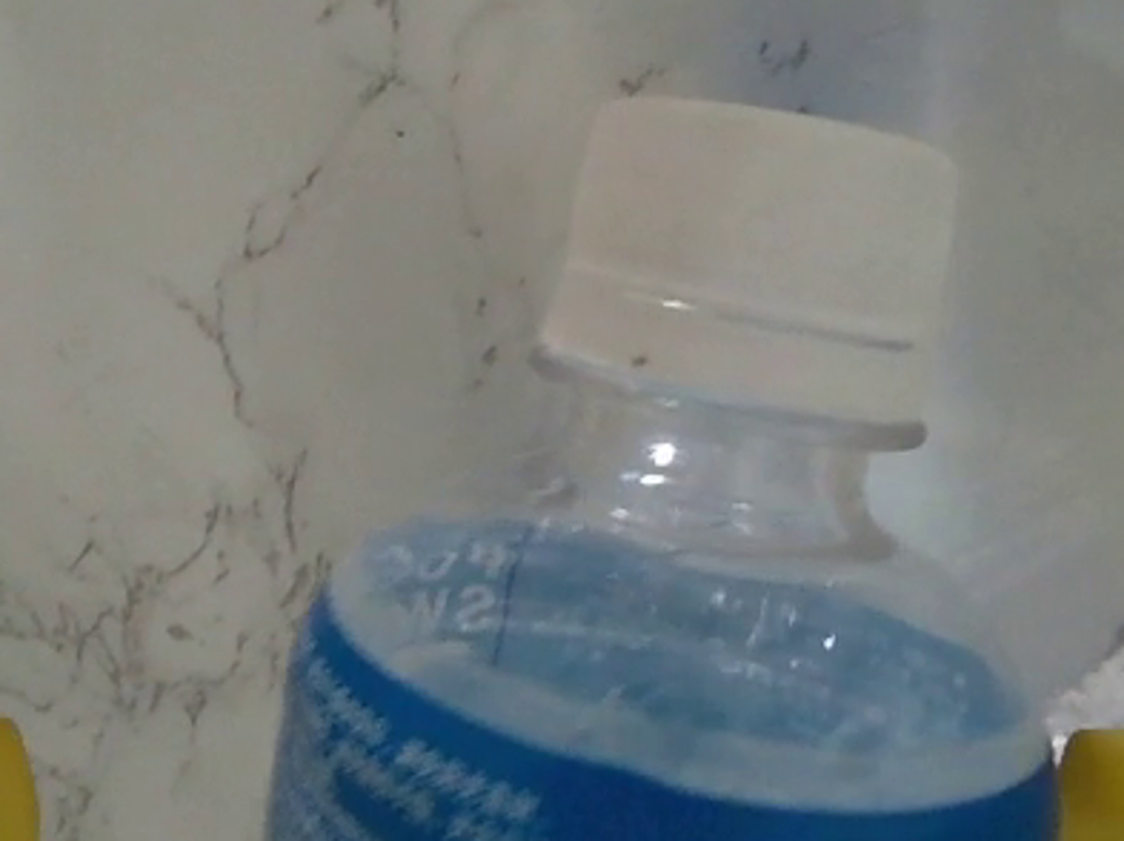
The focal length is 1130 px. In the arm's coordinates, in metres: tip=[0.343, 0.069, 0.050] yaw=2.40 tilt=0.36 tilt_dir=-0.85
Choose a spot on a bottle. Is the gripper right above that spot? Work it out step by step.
Bottle: at (647, 748)
Where the gripper would land: (544, 784)
Gap right in the image ≈ 0.011 m
Gap up in the image ≈ 0.017 m
Image right, in the arm's axes = (cos(yaw), sin(yaw)) = (cos(2.40), sin(2.40)) = (-0.737, 0.675)
Image up, in the arm's axes = (-sin(yaw), cos(yaw)) = (-0.675, -0.737)
Move = gap right × image right + gap up × image up = 0.011 × (-0.737, 0.675) + 0.017 × (-0.675, -0.737) = (-0.020, -0.005) m
New position = tip + move = (0.343, 0.069) + (-0.020, -0.005) = (0.323, 0.064) m
Distance to move = √((-0.020)² + (-0.005)²) = 0.021 m
Lined up (within 0.02 m)? 0.021 ≥ 0.02, so no
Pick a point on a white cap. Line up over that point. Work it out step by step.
White cap: at (756, 261)
Where the gripper would land: (544, 784)
Gap right in the image ≈ 0.009 m
Gap up in the image ≈ 0.036 m
Image right, in the arm's axes = (cos(yaw), sin(yaw)) = (cos(2.40), sin(2.40)) = (-0.737, 0.675)
Image up, in the arm's axes = (-sin(yaw), cos(yaw)) = (-0.675, -0.737)
Move = gap right × image right + gap up × image up = 0.009 × (-0.737, 0.675) + 0.036 × (-0.675, -0.737) = (-0.031, -0.020) m
New position = tip + move = (0.343, 0.069) + (-0.031, -0.020) = (0.312, 0.049) m
Distance to move = √((-0.031)² + (-0.020)²) = 0.037 m
Lined up before the move (within 0.02 m)? 0.037 ≥ 0.02, so no
